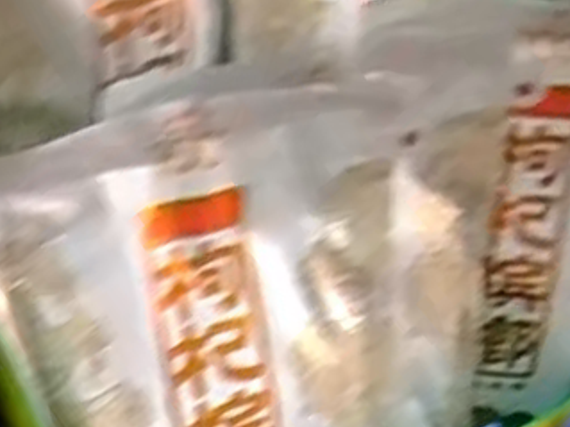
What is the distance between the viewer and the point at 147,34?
39.7 centimetres

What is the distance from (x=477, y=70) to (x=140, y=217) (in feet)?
0.468

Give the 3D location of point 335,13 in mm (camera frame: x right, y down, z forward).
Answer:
(20, -80, 440)

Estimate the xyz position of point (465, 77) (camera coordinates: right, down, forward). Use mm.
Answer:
(69, -51, 416)

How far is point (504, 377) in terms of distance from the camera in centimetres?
49.7

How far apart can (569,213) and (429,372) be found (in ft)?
0.298

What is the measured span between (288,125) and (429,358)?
0.418 ft

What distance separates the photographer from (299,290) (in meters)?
0.414

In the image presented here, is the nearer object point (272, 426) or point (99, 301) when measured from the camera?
point (99, 301)

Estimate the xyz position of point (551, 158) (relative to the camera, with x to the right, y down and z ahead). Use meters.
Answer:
(0.111, -0.023, 0.457)

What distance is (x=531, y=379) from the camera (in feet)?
1.639

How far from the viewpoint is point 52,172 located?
35.5 centimetres

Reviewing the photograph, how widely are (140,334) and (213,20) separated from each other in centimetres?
12.1

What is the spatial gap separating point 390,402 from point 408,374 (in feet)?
0.047

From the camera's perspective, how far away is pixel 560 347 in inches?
19.37

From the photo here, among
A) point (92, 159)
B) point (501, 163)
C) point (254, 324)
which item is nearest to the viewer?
point (92, 159)

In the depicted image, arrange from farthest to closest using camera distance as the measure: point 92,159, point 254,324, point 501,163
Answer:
point 501,163, point 254,324, point 92,159

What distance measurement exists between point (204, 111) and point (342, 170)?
0.063 metres

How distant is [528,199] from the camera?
0.463 metres

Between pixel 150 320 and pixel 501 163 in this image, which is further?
pixel 501 163

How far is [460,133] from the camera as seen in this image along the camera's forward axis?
0.428 meters

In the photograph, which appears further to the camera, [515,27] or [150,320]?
[515,27]

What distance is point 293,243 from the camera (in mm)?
410
